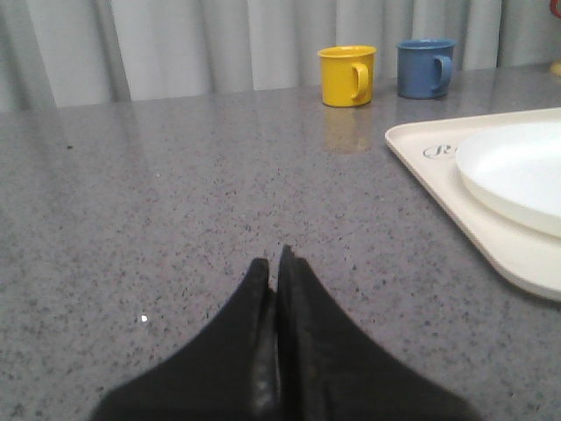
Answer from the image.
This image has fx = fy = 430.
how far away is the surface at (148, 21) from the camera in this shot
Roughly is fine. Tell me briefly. It's about 642 millimetres away.
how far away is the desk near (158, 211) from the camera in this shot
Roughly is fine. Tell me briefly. Roughly 339 millimetres.
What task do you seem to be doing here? I seem to be handling dishes on a speckled surface, though the exact task isn't clear because my gripper isn't holding anything yet.
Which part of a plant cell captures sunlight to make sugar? The chloroplast
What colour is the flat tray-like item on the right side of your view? Cream or pale beige
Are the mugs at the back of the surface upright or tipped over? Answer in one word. Upright
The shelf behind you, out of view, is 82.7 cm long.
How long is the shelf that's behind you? The shelf behind me is 82.7 cm long.
